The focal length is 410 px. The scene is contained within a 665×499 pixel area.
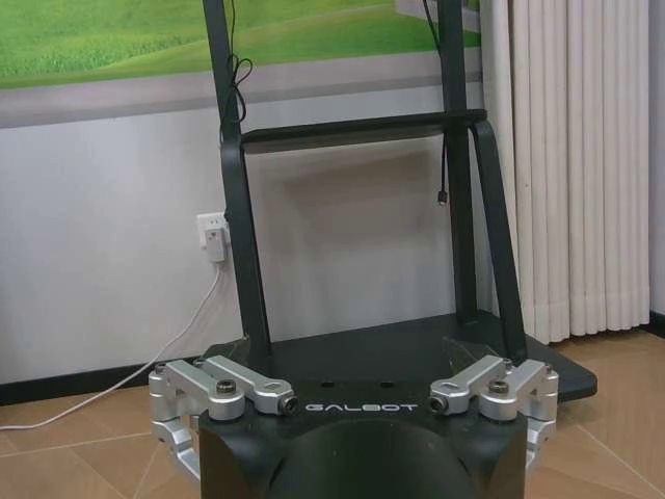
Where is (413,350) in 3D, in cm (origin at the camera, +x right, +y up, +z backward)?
(19.6, -22.3, -92.8)

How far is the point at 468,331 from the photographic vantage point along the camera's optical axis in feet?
3.261

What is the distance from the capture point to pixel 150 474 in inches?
29.22

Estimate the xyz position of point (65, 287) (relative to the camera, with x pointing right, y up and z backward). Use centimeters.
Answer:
(-66.8, -8.7, -103.5)

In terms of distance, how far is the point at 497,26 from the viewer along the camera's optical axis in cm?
90.5

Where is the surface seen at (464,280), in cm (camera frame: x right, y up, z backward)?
(34.6, -6.7, -102.0)

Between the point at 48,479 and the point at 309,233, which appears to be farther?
the point at 309,233

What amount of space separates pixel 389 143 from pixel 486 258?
0.394 m

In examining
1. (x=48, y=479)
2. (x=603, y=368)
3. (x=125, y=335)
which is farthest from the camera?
(x=125, y=335)

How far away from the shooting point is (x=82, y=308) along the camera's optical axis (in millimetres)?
1048

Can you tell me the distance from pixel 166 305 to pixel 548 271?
0.971 meters

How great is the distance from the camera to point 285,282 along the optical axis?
1087 millimetres

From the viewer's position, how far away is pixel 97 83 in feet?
3.146

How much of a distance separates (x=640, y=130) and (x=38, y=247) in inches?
58.84

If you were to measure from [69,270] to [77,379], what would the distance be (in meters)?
0.293

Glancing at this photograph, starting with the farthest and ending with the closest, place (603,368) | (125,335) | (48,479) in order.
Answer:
(125,335) → (603,368) → (48,479)

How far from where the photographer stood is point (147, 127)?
0.988m

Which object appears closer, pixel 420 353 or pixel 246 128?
pixel 420 353

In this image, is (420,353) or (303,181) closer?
(420,353)

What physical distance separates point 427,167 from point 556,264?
1.313 ft

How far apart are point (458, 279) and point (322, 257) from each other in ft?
1.162

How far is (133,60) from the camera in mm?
959

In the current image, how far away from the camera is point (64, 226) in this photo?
100.8cm
